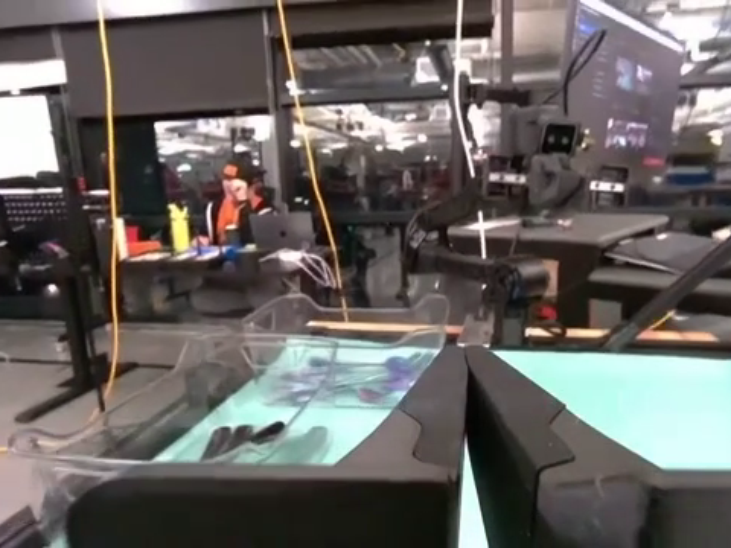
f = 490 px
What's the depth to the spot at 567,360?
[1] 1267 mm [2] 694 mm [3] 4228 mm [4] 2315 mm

2

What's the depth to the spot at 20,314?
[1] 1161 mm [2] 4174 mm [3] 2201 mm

2

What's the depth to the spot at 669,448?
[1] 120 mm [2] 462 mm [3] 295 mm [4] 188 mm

2

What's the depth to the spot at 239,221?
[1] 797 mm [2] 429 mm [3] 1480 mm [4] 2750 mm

4

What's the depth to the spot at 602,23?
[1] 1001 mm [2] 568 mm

1

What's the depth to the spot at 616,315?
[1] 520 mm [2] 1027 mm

2

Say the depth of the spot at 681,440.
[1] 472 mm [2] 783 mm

1

